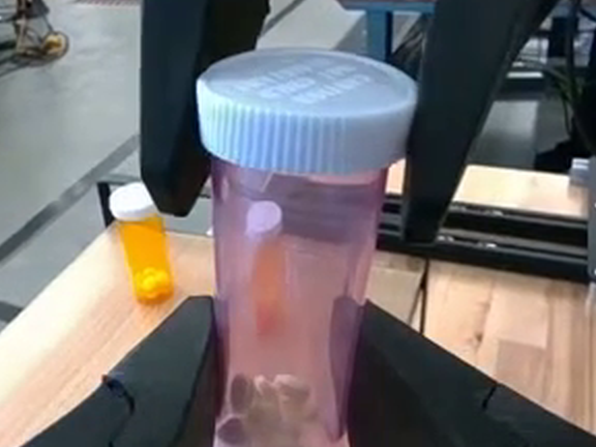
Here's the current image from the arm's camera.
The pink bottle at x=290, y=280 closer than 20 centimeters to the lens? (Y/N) Y
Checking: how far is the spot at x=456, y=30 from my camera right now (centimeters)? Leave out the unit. 9.8
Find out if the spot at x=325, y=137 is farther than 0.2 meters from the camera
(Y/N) N
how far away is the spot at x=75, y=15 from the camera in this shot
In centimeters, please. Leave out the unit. 428.7
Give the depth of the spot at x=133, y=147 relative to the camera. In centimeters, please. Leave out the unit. 270.1
